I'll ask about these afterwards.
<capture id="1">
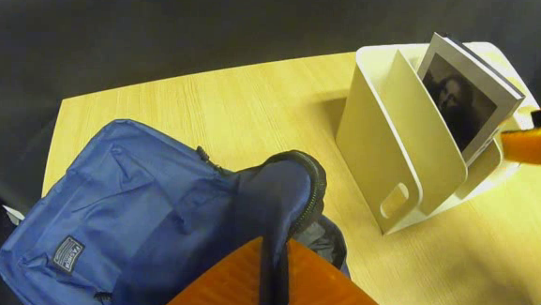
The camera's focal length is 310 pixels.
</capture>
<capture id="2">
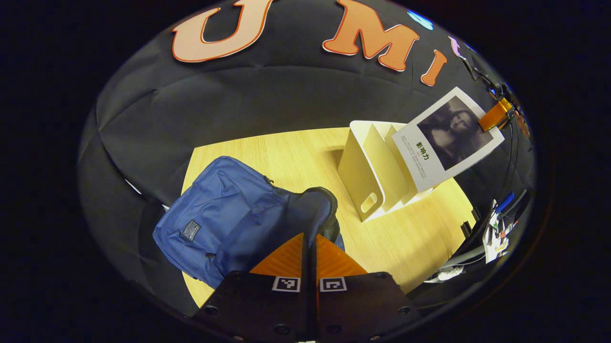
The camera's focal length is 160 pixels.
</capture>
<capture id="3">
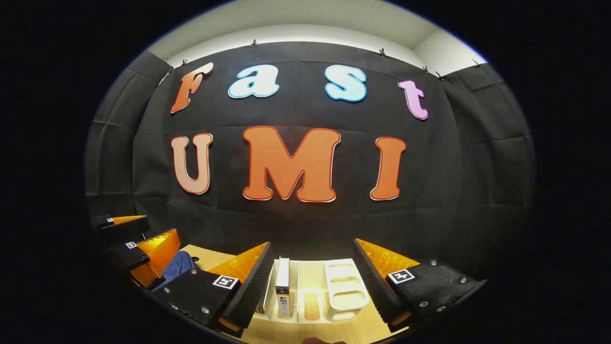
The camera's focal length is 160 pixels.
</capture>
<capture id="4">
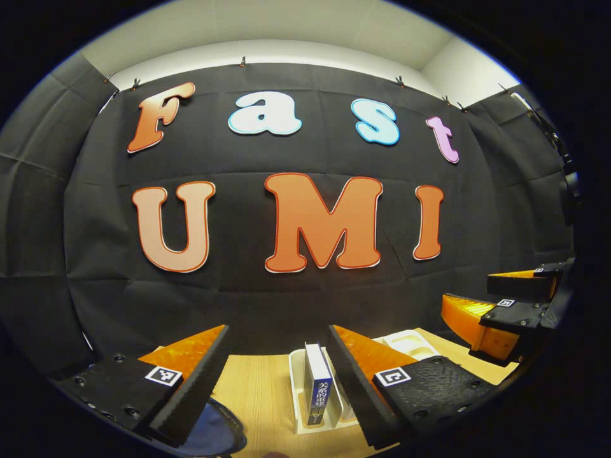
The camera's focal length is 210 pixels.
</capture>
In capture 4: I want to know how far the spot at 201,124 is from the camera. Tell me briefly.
About 53.7 centimetres from the camera.

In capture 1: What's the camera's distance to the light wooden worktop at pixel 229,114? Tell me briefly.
Depth: 54.2 centimetres.

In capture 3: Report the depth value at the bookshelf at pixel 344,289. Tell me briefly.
29.3 centimetres from the camera.

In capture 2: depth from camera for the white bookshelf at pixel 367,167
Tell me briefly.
Its depth is about 33.4 centimetres.

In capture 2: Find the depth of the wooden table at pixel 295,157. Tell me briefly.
About 52.5 centimetres.

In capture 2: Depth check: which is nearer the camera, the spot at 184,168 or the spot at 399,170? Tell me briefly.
The spot at 399,170 is nearer the lens.

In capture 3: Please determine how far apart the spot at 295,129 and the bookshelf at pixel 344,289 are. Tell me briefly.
Around 59.5 centimetres.

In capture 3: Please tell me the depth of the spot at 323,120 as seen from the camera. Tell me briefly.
Close to 52.9 centimetres.

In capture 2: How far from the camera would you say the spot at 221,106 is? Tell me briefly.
38.4 centimetres from the camera.

